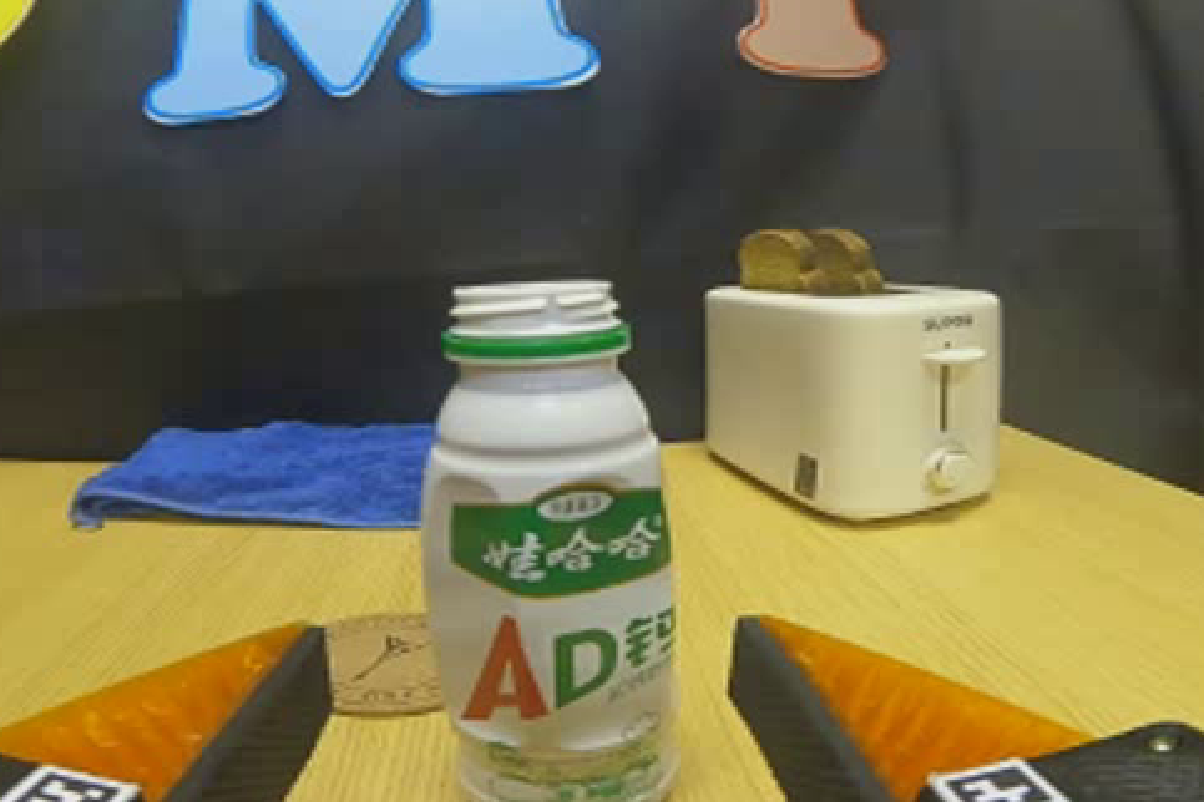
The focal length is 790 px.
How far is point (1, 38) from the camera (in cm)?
53.7
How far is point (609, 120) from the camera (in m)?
0.615
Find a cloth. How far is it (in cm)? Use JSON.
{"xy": [305, 474], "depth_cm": 50.0}
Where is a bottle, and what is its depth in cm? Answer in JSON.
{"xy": [549, 586], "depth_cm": 16.4}
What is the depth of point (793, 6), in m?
0.618
